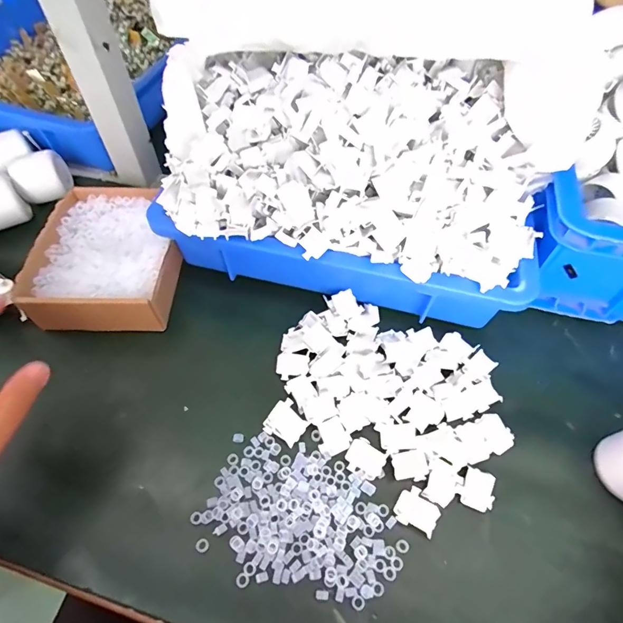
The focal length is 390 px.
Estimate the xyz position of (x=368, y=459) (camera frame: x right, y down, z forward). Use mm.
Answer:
(49, 127, 339)

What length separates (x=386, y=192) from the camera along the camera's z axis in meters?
0.346

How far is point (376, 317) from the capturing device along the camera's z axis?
16.33 inches

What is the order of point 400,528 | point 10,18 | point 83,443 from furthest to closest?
point 10,18 → point 83,443 → point 400,528

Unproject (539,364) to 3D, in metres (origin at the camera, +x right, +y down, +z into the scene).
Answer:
(0.231, 0.053, 0.396)

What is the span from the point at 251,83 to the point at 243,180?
3.79 inches

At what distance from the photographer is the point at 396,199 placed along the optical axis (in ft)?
1.138

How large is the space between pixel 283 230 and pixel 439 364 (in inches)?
7.81

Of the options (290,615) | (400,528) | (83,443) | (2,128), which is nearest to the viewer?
(290,615)

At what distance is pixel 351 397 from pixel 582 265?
25.7 cm

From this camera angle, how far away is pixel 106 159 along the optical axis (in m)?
0.515

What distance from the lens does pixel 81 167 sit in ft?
1.765

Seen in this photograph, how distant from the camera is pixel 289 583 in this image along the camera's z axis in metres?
0.289

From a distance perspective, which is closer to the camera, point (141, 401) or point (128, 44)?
point (141, 401)

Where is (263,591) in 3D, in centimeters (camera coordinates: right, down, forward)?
(-3.5, 20.5, 28.7)

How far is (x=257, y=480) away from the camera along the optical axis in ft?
1.067

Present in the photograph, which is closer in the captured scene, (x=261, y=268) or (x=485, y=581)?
(x=485, y=581)

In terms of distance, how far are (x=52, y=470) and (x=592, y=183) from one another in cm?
65.1

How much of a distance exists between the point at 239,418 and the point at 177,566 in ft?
0.486

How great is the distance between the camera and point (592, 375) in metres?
0.390

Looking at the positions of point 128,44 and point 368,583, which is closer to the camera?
point 368,583

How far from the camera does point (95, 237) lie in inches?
17.52

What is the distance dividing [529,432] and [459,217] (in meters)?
0.207
